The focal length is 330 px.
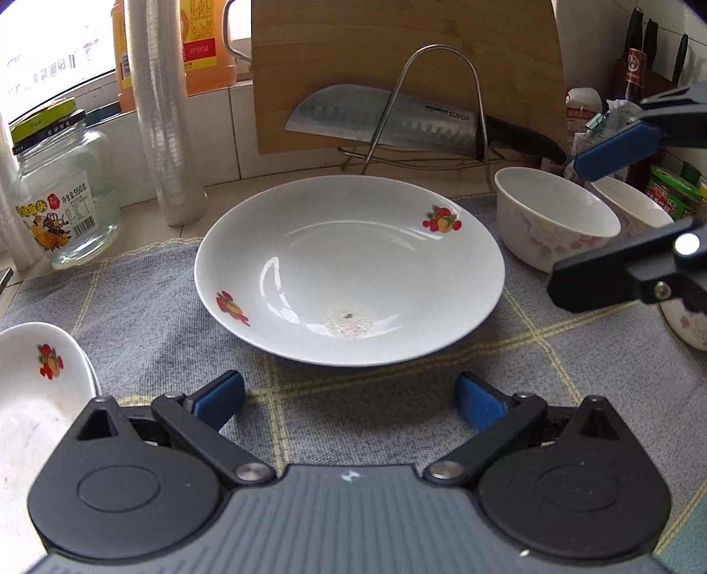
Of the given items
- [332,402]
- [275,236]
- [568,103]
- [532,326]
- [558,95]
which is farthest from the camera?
[568,103]

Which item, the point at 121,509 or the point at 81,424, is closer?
the point at 121,509

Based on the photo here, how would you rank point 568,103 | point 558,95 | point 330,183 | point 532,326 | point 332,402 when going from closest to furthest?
1. point 332,402
2. point 532,326
3. point 330,183
4. point 558,95
5. point 568,103

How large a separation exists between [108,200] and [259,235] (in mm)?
173

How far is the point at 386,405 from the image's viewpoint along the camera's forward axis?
0.146 m

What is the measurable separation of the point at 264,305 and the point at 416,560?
0.164m

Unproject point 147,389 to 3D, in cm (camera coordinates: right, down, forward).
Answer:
(-10.3, 4.7, 14.0)

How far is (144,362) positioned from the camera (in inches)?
6.00

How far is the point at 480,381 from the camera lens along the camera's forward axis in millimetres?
126

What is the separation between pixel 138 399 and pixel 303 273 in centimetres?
12.5

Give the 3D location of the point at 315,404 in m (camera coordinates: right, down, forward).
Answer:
(-0.016, 0.050, 0.147)

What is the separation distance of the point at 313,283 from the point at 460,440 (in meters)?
0.123

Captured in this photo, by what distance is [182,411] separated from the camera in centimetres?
8.5

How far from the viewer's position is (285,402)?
14.7cm

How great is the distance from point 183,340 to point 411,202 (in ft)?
0.611

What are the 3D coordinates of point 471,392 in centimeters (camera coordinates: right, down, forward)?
(4.9, 3.9, 12.2)

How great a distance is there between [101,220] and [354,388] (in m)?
0.273

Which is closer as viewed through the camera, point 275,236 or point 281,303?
point 281,303

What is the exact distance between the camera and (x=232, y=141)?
310mm

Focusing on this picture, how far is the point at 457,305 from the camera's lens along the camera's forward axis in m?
0.168

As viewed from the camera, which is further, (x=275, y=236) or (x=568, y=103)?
(x=568, y=103)

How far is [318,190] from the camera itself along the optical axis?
24.7cm

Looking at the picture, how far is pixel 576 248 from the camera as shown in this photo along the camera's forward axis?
0.179 m
